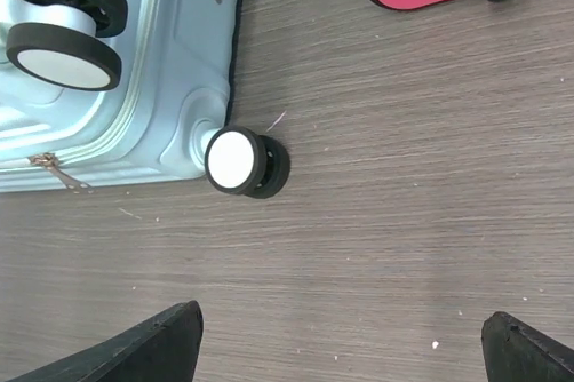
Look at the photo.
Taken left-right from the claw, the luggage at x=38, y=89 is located 18.8 cm left.
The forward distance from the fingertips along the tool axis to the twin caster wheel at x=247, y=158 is 23.1 cm.
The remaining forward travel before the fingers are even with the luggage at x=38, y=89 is 19.1 cm.
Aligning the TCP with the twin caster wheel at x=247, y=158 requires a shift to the left.
